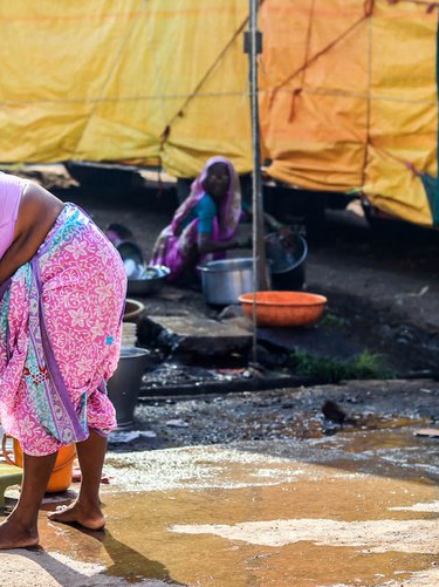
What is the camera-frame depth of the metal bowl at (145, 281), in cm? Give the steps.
Opposite edges: (127, 281), (167, 281)
Actual size across the view ≈ 29.0 cm
Apparent size = 167 - 127 = 40 px
Focal length ≈ 2480 px
Distance from the camera = focal length · actual size / apparent size = 2480 · 29.0 / 40 = 1798.0 cm
